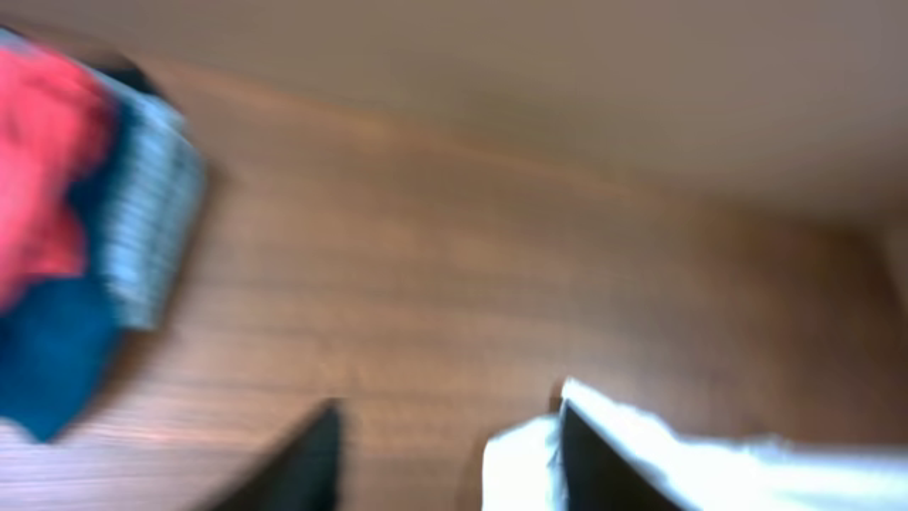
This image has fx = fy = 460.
1. Say someone nudges the navy garment seen at [61, 334] straight toward the middle of the picture. Would it slide right or left?
right
2. Which vertical line of a 3x3 composition grid lies closer to the red garment seen at [54, 107]: left or right?
left
